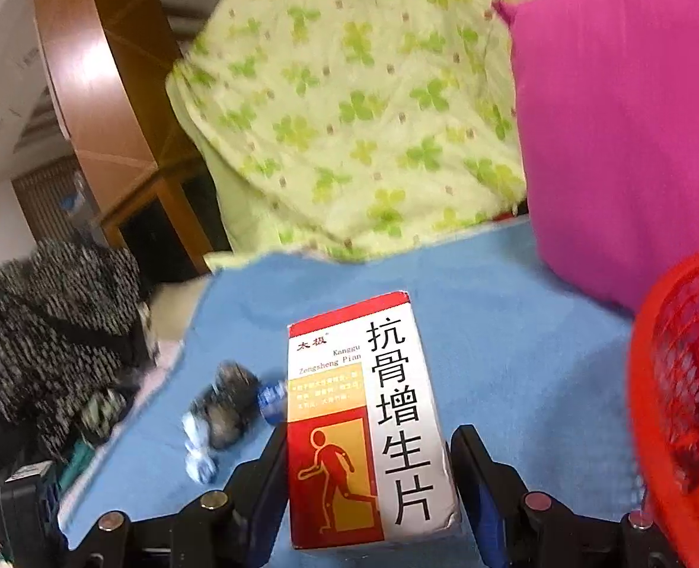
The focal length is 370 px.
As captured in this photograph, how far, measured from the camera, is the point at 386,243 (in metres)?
0.818

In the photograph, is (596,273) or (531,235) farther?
(531,235)

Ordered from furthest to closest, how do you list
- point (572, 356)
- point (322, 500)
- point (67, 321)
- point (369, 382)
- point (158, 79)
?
1. point (158, 79)
2. point (67, 321)
3. point (572, 356)
4. point (369, 382)
5. point (322, 500)

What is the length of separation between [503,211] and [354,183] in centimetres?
36.7

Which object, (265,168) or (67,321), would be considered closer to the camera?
(67,321)

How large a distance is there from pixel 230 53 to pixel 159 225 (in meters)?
0.602

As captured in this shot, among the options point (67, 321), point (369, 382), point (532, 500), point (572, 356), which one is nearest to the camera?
point (532, 500)

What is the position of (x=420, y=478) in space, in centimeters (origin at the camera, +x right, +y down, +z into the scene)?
(1.7, 4.8, 8.0)

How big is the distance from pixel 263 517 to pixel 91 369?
80.3 centimetres

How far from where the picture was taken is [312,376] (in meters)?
0.115

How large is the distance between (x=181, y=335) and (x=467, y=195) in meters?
0.755

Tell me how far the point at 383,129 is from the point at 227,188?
0.533m

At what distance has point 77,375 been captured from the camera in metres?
0.610

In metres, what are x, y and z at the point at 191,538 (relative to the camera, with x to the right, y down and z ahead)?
(-0.034, 0.051, 0.057)

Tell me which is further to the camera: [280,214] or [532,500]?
[280,214]

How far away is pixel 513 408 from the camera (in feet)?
0.896

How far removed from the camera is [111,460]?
0.466 m

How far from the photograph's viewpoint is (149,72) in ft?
3.166

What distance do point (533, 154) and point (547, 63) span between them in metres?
0.111

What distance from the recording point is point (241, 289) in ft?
2.415

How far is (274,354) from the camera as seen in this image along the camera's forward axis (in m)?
0.554

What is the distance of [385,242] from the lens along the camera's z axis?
823mm

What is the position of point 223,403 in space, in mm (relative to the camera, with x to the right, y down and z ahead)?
(-155, 141, 409)
